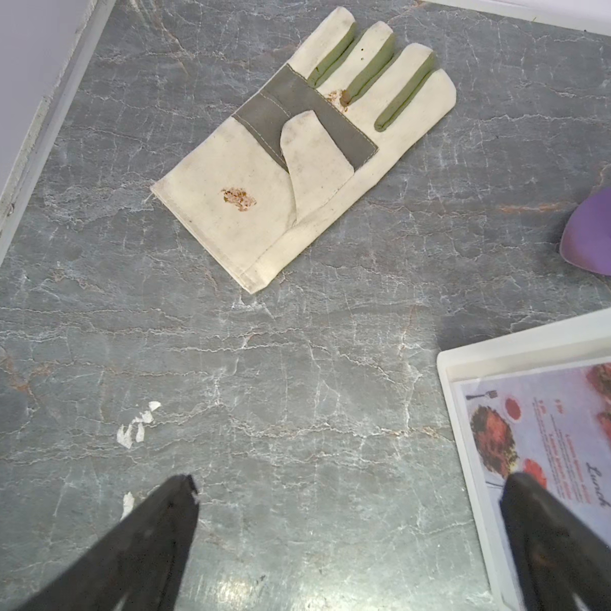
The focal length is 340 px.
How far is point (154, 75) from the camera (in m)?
0.325
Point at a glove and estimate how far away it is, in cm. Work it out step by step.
Pixel: (311, 143)
Edge pixels: (203, 244), (408, 45)
Size in the image = sqrt((408 - 203)^2 + (244 - 45)^2) = 286 px
Real size: about 25.2 cm
Distance from the camera = focal length * real size / size in the image = 340 * 25.2 / 286 = 30.0 cm
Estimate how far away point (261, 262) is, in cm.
28.1
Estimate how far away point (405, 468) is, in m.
0.253
